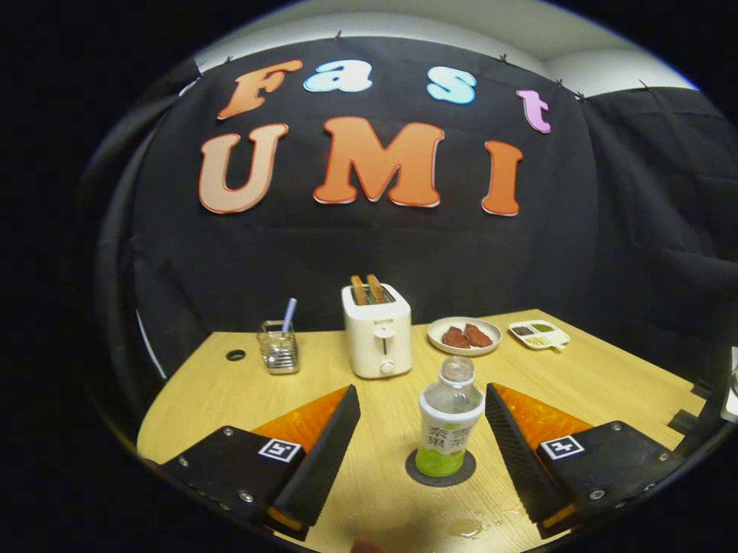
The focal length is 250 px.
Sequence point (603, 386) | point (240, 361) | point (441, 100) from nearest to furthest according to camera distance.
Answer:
point (603, 386) < point (240, 361) < point (441, 100)

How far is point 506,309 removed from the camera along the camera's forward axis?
31.77 inches

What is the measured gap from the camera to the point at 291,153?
23.71 inches

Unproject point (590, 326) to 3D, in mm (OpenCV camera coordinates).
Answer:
(1069, 277, 857)

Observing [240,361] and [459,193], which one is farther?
[459,193]

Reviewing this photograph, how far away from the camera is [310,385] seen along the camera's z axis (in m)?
0.43

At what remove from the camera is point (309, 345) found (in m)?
0.60

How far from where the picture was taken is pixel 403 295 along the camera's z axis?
730mm

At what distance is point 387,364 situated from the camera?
43.4cm

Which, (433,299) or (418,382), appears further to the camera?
(433,299)

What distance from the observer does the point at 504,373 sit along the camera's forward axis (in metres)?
0.43

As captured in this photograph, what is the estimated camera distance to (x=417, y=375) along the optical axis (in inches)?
17.88

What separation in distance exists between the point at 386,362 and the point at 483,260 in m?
0.52

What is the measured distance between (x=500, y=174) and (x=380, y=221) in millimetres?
455

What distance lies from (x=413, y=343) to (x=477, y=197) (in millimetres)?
546

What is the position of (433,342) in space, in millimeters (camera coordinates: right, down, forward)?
(149, 179, 561)

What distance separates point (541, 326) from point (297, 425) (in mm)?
738
